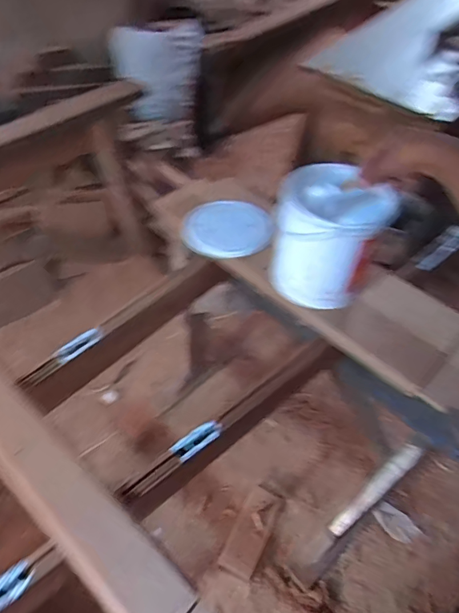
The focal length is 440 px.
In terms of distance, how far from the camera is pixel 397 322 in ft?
2.566

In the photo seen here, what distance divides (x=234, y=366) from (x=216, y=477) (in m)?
0.396

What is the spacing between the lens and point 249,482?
1503mm

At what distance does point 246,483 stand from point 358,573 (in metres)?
0.423

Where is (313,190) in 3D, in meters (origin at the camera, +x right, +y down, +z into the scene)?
(0.137, -0.188, 0.718)

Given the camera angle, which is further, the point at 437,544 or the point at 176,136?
the point at 176,136

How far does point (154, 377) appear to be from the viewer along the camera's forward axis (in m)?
1.670

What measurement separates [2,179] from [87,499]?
1.518m

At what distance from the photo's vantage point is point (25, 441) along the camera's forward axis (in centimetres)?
61.1

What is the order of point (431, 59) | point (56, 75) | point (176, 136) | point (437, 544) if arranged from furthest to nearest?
point (176, 136) > point (56, 75) > point (431, 59) > point (437, 544)

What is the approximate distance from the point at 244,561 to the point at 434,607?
1.699 ft

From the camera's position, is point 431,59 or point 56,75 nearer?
point 431,59

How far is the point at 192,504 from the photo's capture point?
1.403 m

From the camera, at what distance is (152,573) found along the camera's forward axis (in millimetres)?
518

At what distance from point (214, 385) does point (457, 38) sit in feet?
4.617

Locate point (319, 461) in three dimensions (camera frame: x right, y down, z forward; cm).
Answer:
(29.1, 49.9, 142.2)

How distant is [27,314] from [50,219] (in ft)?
1.324

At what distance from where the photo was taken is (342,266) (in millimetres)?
728

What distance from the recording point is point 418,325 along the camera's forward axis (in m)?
0.776

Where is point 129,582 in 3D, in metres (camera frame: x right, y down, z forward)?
(-0.116, 0.318, 0.510)

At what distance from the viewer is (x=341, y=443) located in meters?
1.424

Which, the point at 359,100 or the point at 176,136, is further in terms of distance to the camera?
the point at 176,136

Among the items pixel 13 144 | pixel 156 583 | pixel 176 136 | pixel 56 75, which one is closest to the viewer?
pixel 156 583
